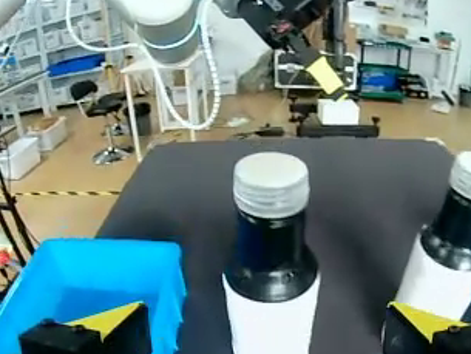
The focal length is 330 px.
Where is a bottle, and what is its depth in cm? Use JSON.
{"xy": [274, 272], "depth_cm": 18.0}
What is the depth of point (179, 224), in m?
0.445
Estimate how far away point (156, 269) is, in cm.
30.5
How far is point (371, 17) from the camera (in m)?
3.811
